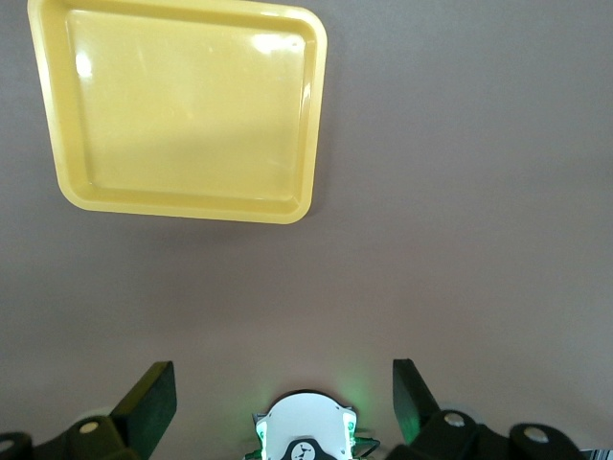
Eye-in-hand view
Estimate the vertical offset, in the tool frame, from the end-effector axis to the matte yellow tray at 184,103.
The gripper's vertical error to the matte yellow tray at 184,103, expressed in its own frame, is 188 mm up.
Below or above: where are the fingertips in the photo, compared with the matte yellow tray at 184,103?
In the photo, the fingertips are below the matte yellow tray at 184,103.
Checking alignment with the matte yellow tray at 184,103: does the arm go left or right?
Relative to my fingers, the matte yellow tray at 184,103 is on my left.
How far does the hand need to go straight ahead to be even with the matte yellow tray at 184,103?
For the fingertips to be even with the matte yellow tray at 184,103, the arm must advance 338 mm.
